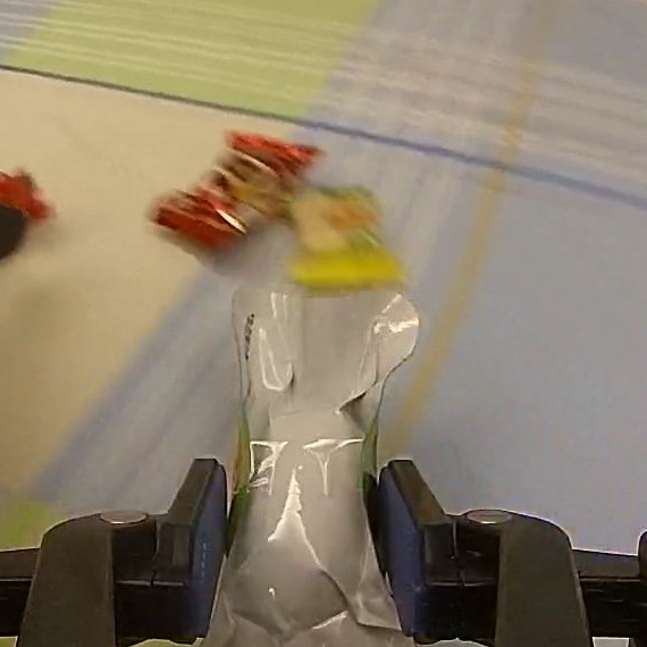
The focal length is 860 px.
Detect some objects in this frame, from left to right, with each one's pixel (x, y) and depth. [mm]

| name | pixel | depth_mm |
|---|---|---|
| red candy wrapper | [253, 183] | 264 |
| yellow candy packet | [342, 244] | 247 |

